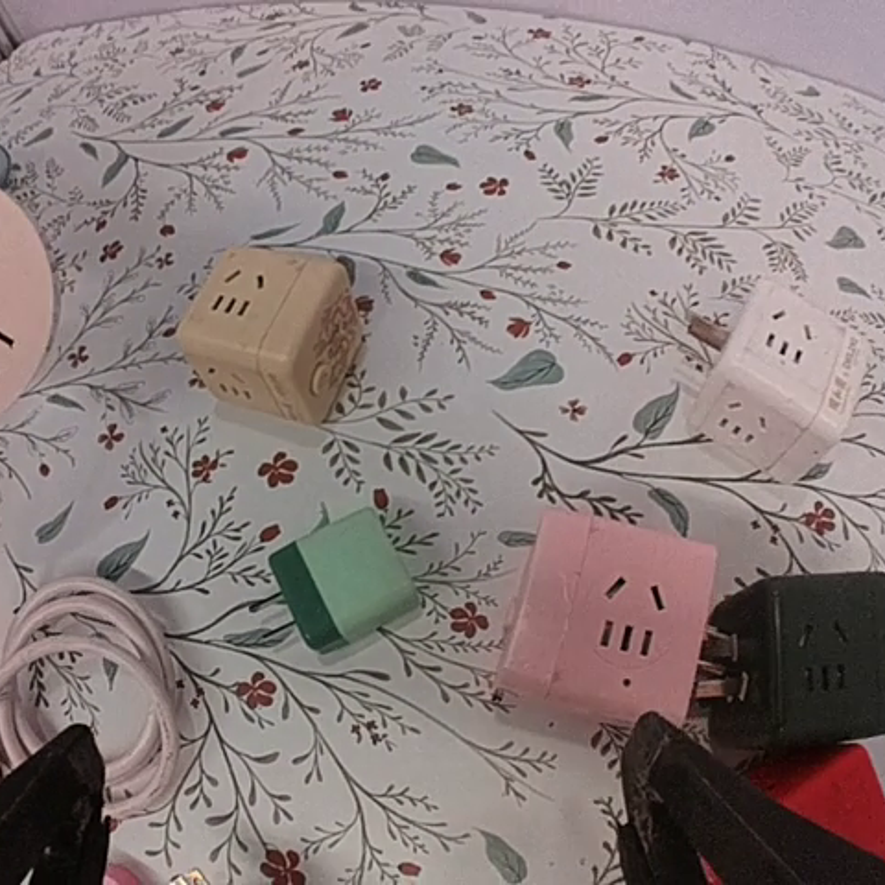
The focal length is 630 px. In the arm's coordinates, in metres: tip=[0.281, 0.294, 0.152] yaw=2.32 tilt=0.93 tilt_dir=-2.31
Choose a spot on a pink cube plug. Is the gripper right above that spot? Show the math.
Pink cube plug: at (607, 616)
Spot straight below the gripper: (407, 752)
Offset right in the picture ≈ 0.064 m
Offset up in the picture ≈ 0.035 m
Picture right, in the arm's axes = (cos(yaw), sin(yaw)) = (cos(2.32), sin(2.32)) = (-0.681, 0.732)
Picture up, in the arm's axes = (-sin(yaw), cos(yaw)) = (-0.732, -0.681)
Move = offset right × picture right + offset up × picture up = 0.064 × (-0.681, 0.732) + 0.035 × (-0.732, -0.681) = (-0.069, 0.023) m
Goal = tip + move = (0.281, 0.294) + (-0.069, 0.023) = (0.212, 0.317) m
Distance to move = √((-0.069)² + 0.023²) = 0.073 m
Lined up (within 0.02 m)? 0.073 ≥ 0.02, so no
